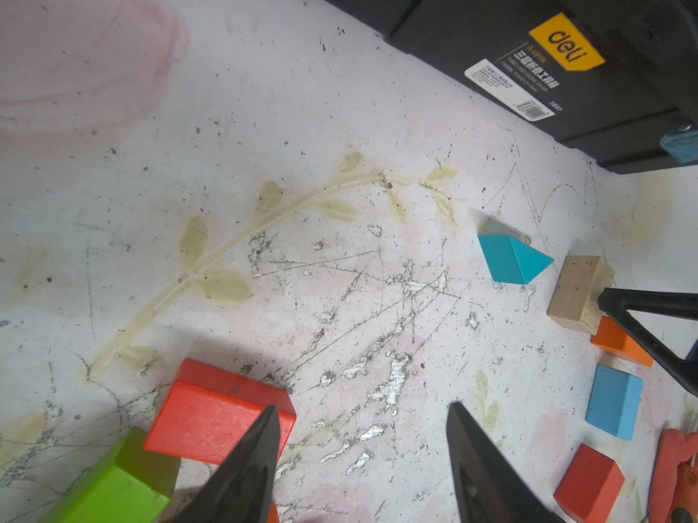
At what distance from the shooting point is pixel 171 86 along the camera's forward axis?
0.15 meters

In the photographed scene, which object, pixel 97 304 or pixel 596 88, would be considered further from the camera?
pixel 596 88

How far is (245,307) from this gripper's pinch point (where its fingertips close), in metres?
0.10

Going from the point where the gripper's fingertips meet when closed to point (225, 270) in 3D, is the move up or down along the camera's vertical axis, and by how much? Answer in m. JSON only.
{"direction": "up", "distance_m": 0.044}

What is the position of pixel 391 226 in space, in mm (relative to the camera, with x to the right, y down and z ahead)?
(30, -23, 203)

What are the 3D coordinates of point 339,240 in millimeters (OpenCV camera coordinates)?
(-6, -13, 189)

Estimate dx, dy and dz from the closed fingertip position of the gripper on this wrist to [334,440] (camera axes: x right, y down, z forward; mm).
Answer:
(-14, 60, 97)

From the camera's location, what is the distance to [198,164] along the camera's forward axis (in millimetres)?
159

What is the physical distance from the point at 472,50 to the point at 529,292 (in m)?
0.19

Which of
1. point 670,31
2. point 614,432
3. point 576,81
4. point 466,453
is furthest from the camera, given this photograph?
point 614,432

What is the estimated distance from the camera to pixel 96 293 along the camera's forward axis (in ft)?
0.48

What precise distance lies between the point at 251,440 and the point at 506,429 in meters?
0.25

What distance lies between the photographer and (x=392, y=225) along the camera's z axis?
7.99 inches

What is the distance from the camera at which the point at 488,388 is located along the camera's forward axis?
0.792ft

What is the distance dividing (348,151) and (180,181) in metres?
0.10

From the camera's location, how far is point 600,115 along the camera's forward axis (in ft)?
0.69

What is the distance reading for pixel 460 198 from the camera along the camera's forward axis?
0.22 m

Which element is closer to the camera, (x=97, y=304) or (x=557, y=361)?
(x=97, y=304)

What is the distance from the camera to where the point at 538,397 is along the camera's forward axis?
0.27m

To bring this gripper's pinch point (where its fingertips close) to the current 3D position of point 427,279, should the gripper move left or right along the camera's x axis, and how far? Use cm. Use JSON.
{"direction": "right", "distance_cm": 5.3}

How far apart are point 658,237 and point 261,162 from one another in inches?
18.26

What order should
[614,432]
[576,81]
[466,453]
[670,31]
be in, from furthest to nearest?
[614,432] > [576,81] > [670,31] > [466,453]

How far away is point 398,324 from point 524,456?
7.27 inches

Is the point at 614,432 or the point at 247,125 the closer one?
the point at 247,125

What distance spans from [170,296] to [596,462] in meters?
0.39

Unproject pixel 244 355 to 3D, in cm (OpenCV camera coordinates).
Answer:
(-5.9, 5.0, 17.1)

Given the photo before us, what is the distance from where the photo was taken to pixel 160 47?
0.15 meters
